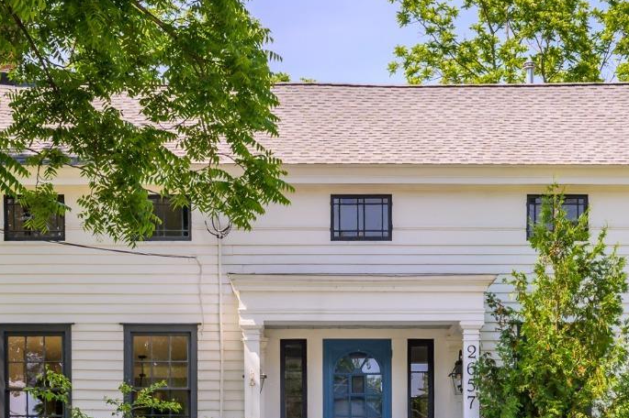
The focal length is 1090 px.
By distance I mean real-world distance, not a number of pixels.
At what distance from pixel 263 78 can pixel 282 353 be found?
521 centimetres

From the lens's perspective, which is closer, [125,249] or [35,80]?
[35,80]

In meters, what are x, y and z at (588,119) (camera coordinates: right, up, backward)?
(4.28, 1.39, -17.03)

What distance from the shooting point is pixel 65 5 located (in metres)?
10.2

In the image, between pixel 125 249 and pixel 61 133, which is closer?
pixel 61 133

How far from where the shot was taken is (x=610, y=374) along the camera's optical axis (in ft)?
45.2

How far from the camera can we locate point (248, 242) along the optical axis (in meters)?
15.6

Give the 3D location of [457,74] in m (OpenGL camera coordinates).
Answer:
(3.67, 3.41, -28.04)

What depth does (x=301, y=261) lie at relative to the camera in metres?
15.5

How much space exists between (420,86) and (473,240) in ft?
13.3

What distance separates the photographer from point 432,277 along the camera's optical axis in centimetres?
1408

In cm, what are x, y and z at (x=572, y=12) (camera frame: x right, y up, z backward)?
(649, 493, -2763)

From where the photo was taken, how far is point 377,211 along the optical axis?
1568 cm

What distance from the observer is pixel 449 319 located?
14082mm

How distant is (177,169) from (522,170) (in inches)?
214

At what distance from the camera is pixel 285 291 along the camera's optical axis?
14142 millimetres

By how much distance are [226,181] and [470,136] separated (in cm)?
564

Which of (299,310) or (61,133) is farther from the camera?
(299,310)

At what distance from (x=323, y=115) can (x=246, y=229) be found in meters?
4.82

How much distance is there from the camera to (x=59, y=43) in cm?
1210

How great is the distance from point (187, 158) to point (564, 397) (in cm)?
568
